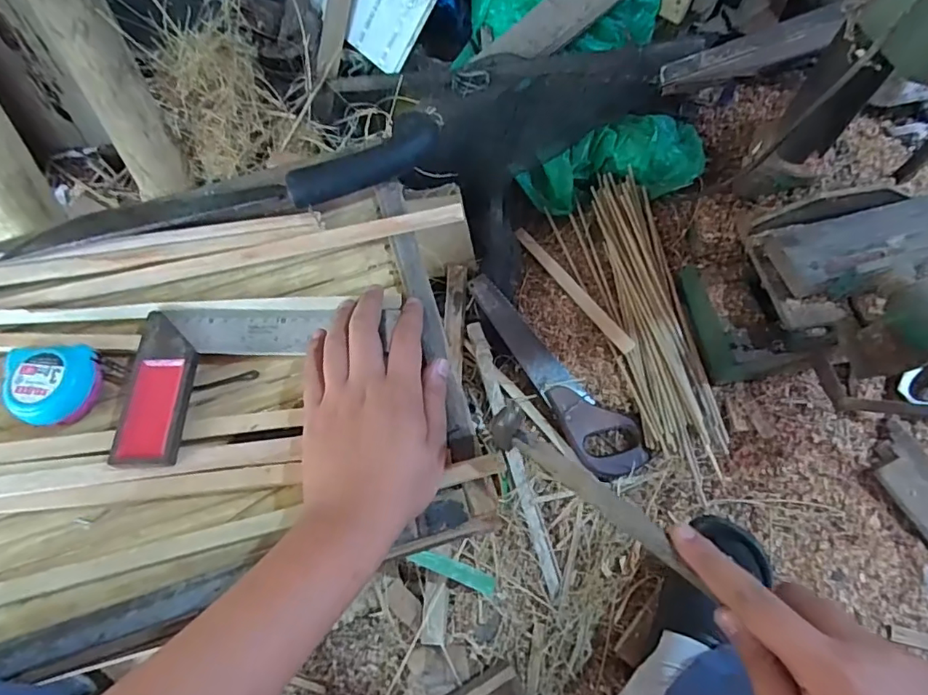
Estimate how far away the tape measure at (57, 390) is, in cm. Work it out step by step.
Edges: (0, 385), (101, 385)
Real size ≈ 7.3 cm
Size in pixels = 101 - 0 = 101 px
Focal length ≈ 540 px
Depth = focal length × real size / size in pixels = 540 × 7.3 / 101 = 39.0 cm
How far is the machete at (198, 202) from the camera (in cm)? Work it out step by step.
Edges: (0, 260), (439, 122)
Real size ≈ 38.0 cm
Size in pixels = √((439 - 0)² + (260 - 122)²) = 460 px
Depth = focal length × real size / size in pixels = 540 × 38.0 / 460 = 44.6 cm
